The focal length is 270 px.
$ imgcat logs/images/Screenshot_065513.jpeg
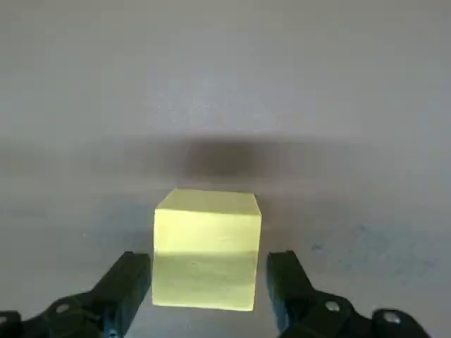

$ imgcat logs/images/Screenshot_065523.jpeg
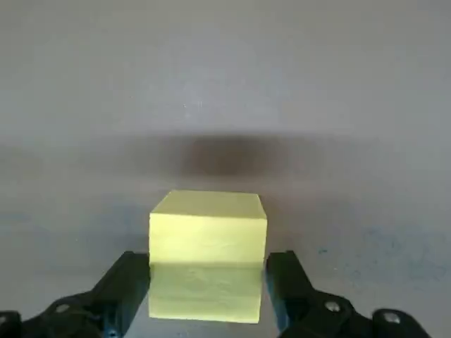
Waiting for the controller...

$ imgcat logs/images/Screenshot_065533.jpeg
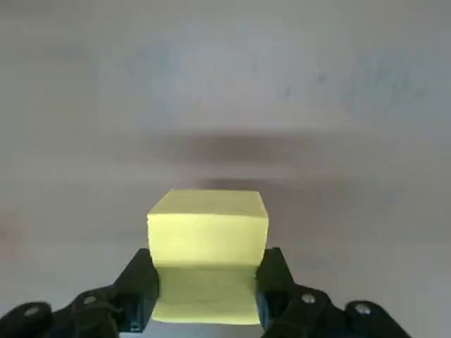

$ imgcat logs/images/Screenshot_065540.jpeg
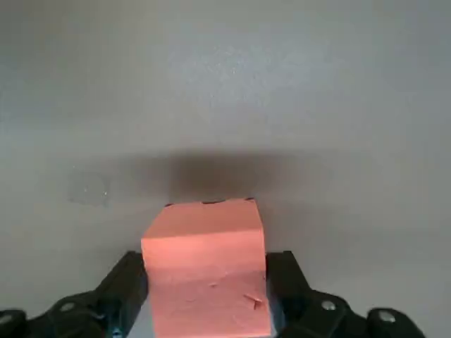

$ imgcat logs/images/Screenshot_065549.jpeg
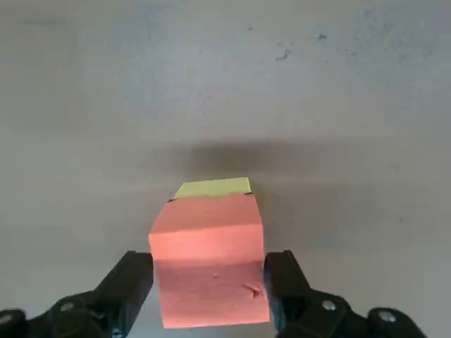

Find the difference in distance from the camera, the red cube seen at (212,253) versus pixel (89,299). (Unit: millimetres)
about 34 millimetres
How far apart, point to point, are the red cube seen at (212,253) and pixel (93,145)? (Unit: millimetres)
about 182 millimetres
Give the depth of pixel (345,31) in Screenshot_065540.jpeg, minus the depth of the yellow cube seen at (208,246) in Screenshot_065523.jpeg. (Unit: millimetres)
34 millimetres
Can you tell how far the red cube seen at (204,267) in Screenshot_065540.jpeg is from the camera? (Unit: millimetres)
about 127 millimetres
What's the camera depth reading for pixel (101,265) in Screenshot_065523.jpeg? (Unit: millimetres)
about 207 millimetres
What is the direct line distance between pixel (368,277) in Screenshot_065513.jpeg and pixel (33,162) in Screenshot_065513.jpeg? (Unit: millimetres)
about 285 millimetres
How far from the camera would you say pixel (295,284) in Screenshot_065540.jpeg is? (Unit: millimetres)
about 108 millimetres
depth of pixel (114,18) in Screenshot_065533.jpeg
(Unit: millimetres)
about 242 millimetres
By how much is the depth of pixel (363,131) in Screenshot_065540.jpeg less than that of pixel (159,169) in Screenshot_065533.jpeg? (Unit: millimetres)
91 millimetres
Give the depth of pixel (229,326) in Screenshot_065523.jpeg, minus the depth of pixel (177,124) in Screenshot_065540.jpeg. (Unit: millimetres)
29 millimetres
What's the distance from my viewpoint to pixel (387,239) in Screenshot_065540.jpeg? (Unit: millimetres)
about 194 millimetres
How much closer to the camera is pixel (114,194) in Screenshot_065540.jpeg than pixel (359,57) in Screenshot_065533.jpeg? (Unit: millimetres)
53 millimetres
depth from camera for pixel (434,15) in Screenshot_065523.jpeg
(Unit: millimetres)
about 182 millimetres
